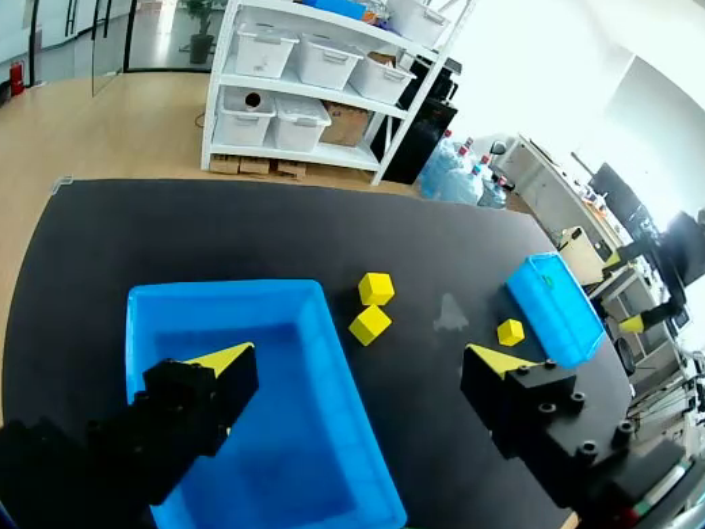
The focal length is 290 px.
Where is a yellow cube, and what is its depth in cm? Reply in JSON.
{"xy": [370, 320], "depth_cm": 30.0}
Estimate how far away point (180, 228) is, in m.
0.31
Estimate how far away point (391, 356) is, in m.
0.31
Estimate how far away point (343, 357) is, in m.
0.22
